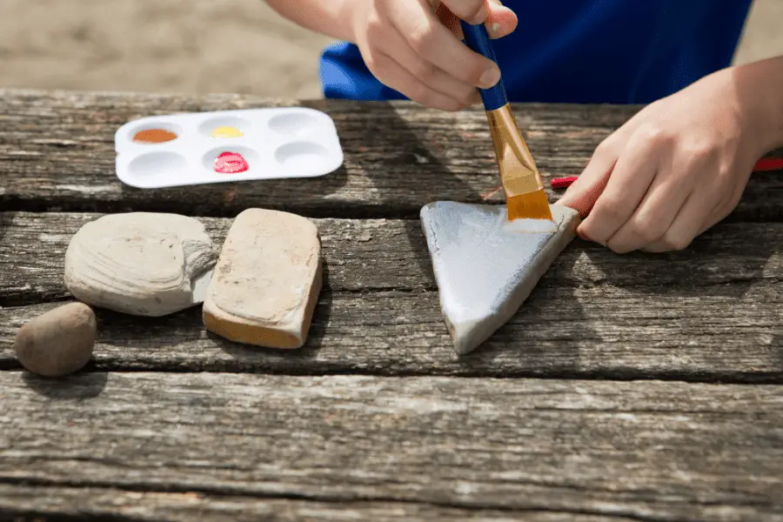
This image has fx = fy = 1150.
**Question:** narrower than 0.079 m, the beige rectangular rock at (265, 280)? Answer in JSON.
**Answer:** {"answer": true}

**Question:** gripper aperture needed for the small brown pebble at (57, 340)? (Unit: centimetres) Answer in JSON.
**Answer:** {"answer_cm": 4.2}

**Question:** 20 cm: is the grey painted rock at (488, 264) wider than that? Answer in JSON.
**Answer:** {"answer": false}

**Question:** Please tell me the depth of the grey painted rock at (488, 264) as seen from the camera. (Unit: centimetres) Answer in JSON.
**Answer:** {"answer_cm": 60.2}

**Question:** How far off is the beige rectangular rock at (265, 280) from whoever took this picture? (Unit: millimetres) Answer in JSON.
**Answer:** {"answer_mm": 586}

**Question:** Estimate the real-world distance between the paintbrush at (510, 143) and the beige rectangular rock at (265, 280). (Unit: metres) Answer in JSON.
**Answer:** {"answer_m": 0.156}

